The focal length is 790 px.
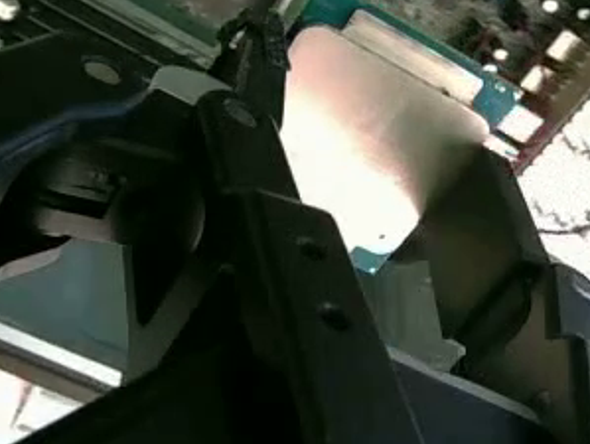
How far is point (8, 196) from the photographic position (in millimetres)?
102

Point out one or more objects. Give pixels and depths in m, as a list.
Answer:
- cpu (375,150): 0.156 m

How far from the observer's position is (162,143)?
109mm

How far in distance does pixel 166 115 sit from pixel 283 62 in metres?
0.030

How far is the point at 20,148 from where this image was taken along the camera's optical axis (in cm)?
9.1

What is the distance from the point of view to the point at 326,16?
142 mm

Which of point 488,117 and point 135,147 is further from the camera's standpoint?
point 488,117

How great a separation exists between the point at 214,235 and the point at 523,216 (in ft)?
0.218

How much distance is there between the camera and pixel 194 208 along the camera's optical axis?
0.351ft

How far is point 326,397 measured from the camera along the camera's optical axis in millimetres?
71

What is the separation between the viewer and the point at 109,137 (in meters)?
0.104

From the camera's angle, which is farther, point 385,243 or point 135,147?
point 385,243

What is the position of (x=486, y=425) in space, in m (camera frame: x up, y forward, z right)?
(-0.023, 0.089, 0.022)

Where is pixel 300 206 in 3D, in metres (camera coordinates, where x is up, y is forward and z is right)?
(0.002, 0.096, 0.001)

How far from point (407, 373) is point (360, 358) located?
0.014 meters

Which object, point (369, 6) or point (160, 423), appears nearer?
point (160, 423)

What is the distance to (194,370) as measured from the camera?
3.08 inches
